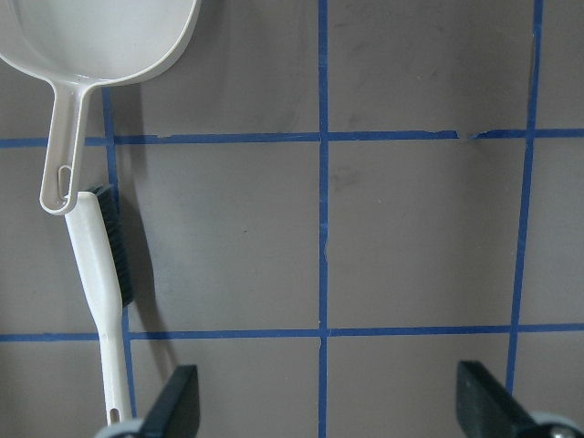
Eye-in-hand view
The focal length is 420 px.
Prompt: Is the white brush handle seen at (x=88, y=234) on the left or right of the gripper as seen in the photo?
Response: left

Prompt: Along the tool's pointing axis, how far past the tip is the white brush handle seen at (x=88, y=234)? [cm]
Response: 28.7

